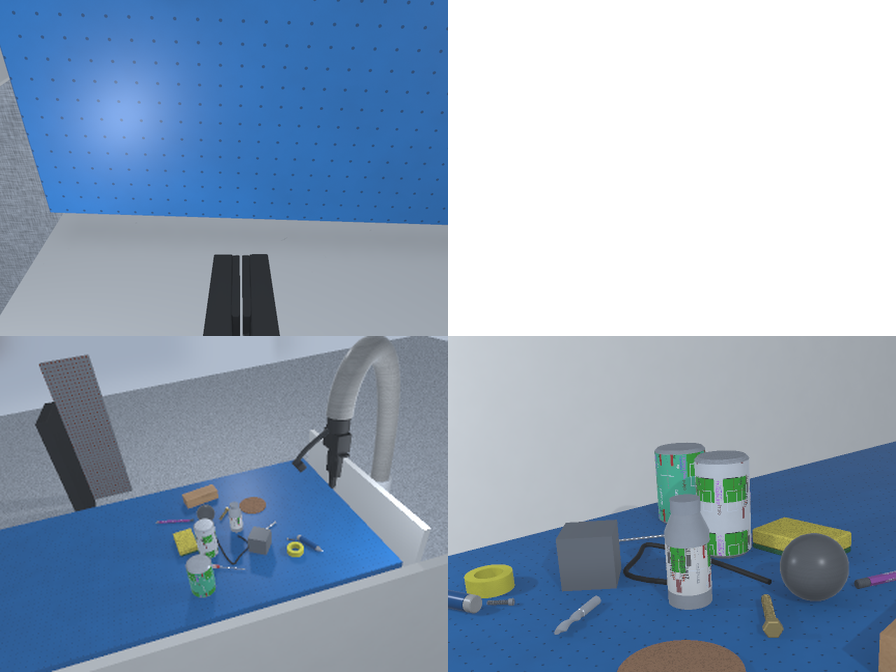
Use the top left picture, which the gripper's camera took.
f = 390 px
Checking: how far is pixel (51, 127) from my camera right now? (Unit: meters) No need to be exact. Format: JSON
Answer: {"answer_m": 0.33}
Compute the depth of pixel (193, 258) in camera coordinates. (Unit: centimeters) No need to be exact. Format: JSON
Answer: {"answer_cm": 38}
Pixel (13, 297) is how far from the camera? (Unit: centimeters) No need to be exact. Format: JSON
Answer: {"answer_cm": 34}
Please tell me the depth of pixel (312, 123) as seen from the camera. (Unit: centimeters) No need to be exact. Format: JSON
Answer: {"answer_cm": 32}
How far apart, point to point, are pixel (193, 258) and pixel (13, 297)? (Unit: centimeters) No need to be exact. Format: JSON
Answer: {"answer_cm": 16}
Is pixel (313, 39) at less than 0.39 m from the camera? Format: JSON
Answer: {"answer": true}
